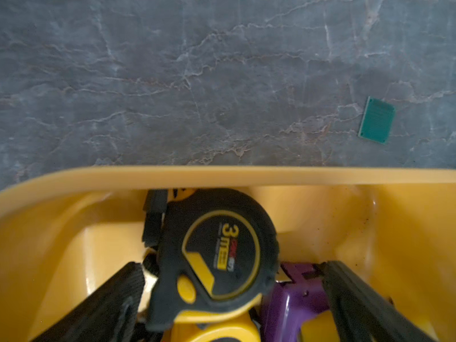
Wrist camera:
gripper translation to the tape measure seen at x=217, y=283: 0.006 m left, 0.002 m down and 0.002 m back
